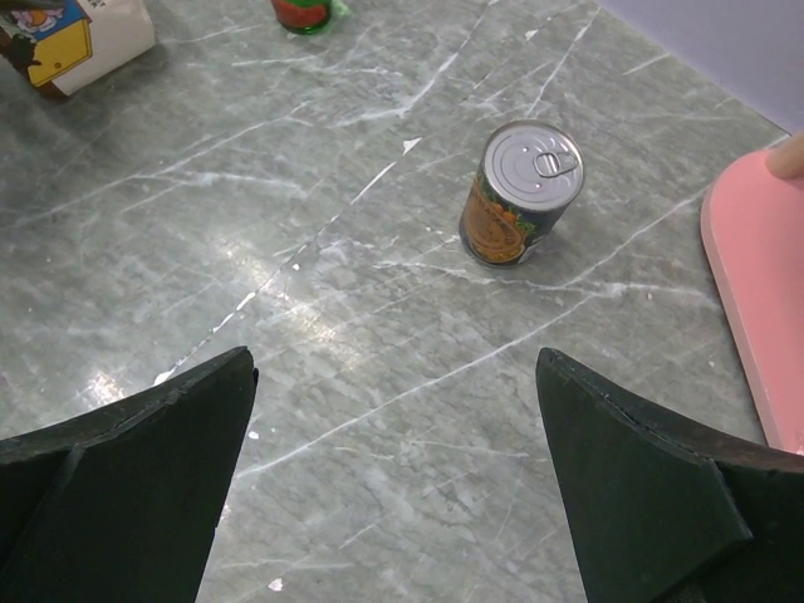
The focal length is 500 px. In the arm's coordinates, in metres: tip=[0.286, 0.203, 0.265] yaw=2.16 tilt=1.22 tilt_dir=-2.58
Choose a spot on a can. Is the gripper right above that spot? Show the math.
Can: pixel (520, 190)
Spot straight below the gripper: (390, 432)
Error right in the image ≈ 0.087 m
Error up in the image ≈ 0.154 m
Image right, in the arm's axes = (cos(yaw), sin(yaw)) = (cos(2.16), sin(2.16)) = (-0.556, 0.831)
Image up, in the arm's axes = (-sin(yaw), cos(yaw)) = (-0.831, -0.556)
Move = error right × image right + error up × image up = 0.087 × (-0.556, 0.831) + 0.154 × (-0.831, -0.556) = (-0.176, -0.013) m
Target = tip + move = (0.286, 0.203) + (-0.176, -0.013) = (0.110, 0.190) m
Length of the move = √((-0.176)² + (-0.013)²) = 0.176 m
Lined up (within 0.02 m)? 0.176 ≥ 0.02, so no
